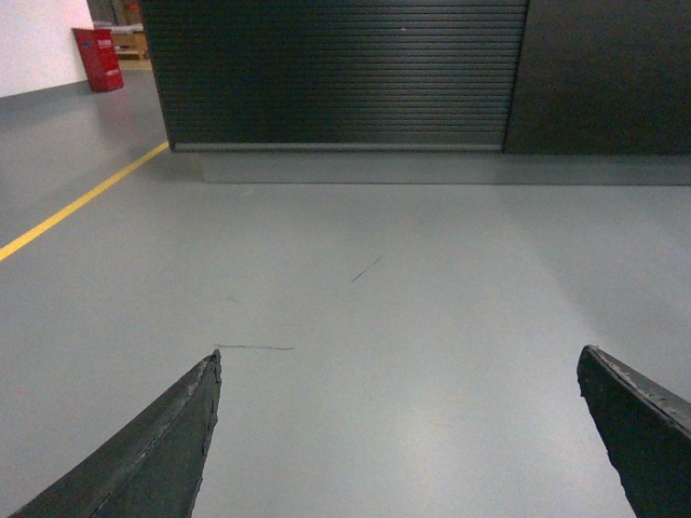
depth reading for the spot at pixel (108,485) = 6.6 cm
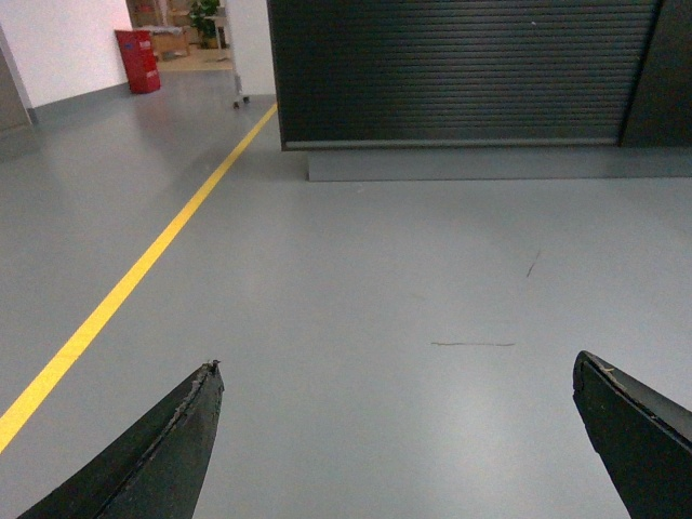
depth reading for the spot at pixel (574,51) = 153.4 cm
